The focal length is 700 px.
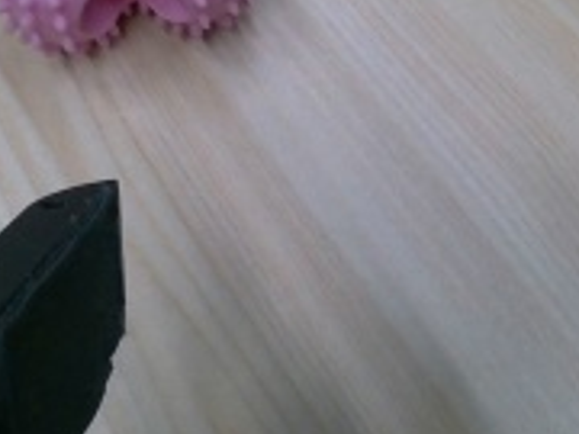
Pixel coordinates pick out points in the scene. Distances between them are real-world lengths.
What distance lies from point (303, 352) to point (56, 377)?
0.233 feet

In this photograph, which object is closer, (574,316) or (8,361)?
(8,361)

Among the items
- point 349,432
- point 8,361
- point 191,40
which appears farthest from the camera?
point 191,40

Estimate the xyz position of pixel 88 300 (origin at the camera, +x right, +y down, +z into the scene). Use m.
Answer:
(-0.023, 0.010, 0.082)

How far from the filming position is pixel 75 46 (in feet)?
0.494

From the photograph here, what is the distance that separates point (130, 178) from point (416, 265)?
6.4cm

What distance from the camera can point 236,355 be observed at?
0.458 ft

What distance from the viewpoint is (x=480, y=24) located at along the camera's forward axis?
0.167 metres

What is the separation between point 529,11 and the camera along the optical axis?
0.553 feet

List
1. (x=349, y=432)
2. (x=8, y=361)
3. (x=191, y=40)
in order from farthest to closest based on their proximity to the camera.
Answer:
1. (x=191, y=40)
2. (x=349, y=432)
3. (x=8, y=361)

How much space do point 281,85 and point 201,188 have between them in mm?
31

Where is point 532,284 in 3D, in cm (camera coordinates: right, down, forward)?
(5.0, 1.4, 14.5)

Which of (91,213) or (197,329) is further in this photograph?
(197,329)

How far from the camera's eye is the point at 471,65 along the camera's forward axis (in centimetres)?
16.3

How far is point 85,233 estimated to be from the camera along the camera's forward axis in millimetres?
81

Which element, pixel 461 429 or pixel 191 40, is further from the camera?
pixel 191 40

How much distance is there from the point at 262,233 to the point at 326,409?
0.124 ft

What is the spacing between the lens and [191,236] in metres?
0.148

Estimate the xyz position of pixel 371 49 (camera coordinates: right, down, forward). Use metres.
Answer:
(0.020, -0.040, 0.164)

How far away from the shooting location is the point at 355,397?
137 millimetres

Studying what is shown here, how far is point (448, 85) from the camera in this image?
0.161 meters

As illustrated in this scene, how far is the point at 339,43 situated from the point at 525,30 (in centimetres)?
4.6

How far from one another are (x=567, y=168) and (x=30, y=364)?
0.407ft
